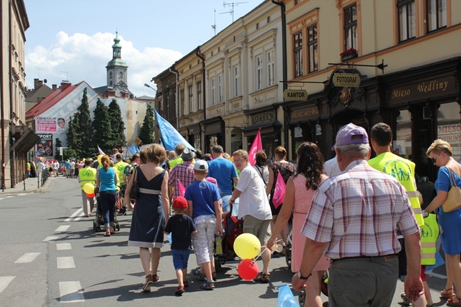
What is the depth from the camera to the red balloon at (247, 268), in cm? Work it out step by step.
Opposite edges: (237, 269), (259, 269)
Real size across the view ≈ 25.5 cm
Size in pixels = 259 - 237 = 22 px
Focal length ≈ 500 px
Depth = focal length * real size / size in pixels = 500 * 25.5 / 22 = 579.5 cm
